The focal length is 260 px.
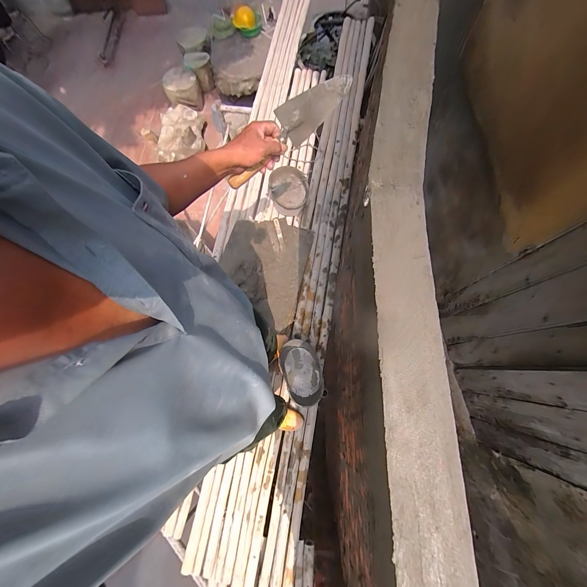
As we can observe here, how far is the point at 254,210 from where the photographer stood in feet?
5.628

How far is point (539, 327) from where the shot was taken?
0.995 metres

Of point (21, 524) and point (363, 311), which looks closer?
point (21, 524)

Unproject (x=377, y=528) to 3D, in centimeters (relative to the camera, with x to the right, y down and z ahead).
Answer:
(16.6, 46.2, 52.1)

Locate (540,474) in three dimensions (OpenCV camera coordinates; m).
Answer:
(1.022, 0.750, 1.093)

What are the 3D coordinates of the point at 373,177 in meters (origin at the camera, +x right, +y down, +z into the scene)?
(0.170, -0.249, 0.565)

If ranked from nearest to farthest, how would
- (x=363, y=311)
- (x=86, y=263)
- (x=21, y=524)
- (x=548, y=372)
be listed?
(x=21, y=524) → (x=86, y=263) → (x=363, y=311) → (x=548, y=372)

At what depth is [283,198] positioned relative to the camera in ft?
5.345

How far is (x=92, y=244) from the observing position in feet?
0.585

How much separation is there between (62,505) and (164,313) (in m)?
0.129

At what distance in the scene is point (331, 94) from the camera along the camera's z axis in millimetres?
545

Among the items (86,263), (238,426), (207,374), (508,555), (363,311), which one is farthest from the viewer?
(508,555)

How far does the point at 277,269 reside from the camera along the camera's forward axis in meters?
1.544

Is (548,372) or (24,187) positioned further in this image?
(548,372)

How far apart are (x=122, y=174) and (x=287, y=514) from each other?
4.864 ft

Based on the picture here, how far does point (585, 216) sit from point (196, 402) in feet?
3.801

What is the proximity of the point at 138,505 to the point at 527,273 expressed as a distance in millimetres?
1317

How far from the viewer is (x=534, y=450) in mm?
1104

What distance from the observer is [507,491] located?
132.6 centimetres

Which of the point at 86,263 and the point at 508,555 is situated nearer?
the point at 86,263

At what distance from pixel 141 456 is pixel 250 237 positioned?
1.478 metres

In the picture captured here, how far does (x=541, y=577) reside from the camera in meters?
1.195

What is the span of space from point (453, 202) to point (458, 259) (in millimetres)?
339
